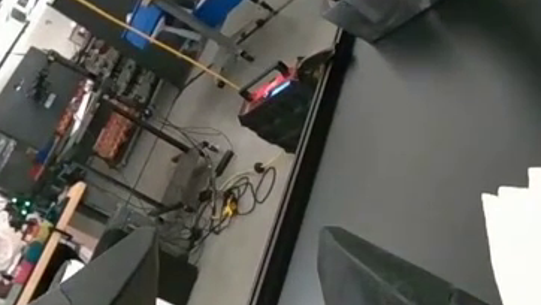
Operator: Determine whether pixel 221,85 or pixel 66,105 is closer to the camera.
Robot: pixel 66,105
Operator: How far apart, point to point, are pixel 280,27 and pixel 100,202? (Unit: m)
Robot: 1.93m
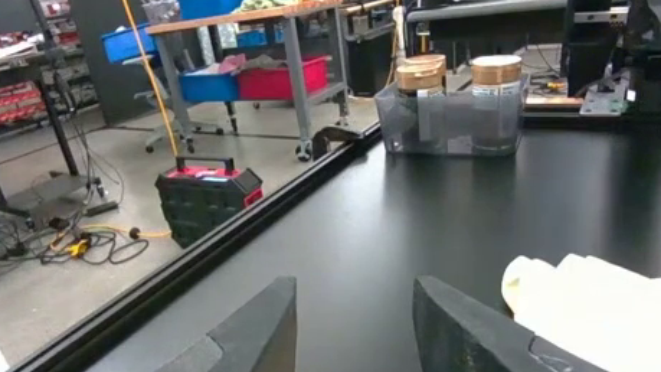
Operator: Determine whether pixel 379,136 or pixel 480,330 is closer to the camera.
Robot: pixel 480,330
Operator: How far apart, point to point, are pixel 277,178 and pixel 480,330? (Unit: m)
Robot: 2.95m
